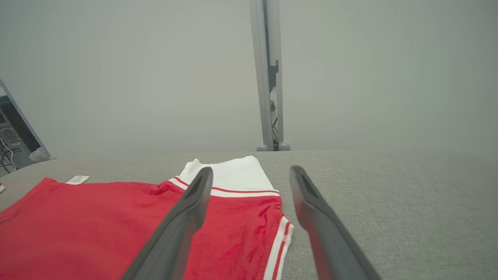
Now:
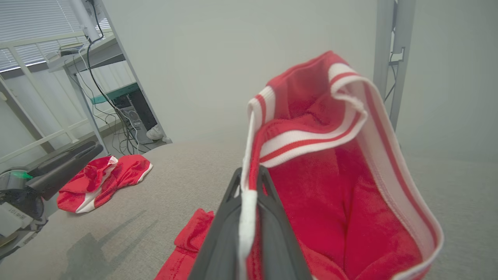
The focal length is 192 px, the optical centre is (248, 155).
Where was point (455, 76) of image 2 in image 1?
[316, 85]
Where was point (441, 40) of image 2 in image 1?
[302, 55]
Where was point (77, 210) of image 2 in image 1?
out of view
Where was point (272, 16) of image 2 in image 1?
[159, 24]
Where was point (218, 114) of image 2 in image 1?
[113, 125]
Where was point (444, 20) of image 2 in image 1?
[302, 39]
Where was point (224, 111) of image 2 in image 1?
[120, 121]
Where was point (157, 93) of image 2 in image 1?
[33, 104]
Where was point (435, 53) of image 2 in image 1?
[299, 66]
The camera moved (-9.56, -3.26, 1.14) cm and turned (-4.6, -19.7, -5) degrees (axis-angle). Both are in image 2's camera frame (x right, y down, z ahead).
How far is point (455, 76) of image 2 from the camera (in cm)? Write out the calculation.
In image 1: (316, 85)
Lens distortion: too large to triangulate
Depth ~ 42.7 cm
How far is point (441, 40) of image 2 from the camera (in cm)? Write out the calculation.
In image 1: (302, 55)
Lens distortion: too large to triangulate
Depth ~ 40.6 cm
